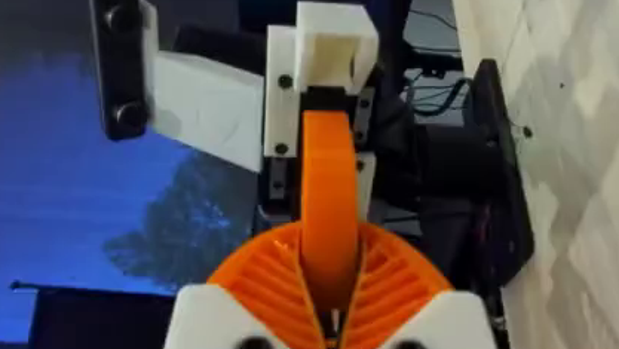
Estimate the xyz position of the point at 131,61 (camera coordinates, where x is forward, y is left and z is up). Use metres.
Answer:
(0.352, 0.113, 0.072)

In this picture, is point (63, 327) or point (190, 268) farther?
point (190, 268)

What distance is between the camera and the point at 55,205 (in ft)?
7.990

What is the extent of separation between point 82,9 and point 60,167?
3.384 ft

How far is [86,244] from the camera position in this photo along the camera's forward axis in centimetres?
235.9

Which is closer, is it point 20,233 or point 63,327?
point 63,327

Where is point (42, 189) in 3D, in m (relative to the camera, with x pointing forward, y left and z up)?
(2.467, 1.202, -0.069)

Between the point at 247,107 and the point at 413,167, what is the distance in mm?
143

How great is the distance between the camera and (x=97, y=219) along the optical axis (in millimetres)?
2427

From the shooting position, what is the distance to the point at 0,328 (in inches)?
83.87

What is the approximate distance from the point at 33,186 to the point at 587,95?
2.565 m

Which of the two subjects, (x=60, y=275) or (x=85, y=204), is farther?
(x=85, y=204)

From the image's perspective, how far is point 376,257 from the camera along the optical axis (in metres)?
0.172

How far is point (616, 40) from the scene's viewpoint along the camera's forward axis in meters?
0.307

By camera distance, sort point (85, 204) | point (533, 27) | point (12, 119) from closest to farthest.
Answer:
point (533, 27) < point (85, 204) < point (12, 119)

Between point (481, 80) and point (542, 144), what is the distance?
12.8cm

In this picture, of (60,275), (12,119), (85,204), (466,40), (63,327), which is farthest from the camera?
(12,119)

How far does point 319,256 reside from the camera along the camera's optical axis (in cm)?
17.4

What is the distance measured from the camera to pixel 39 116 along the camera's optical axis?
267.2 cm

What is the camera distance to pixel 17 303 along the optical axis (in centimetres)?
218.9

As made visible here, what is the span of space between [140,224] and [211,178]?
1.284ft

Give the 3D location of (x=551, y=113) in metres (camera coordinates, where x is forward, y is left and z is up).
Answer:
(0.379, -0.169, 0.042)

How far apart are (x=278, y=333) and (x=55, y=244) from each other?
245.5 cm
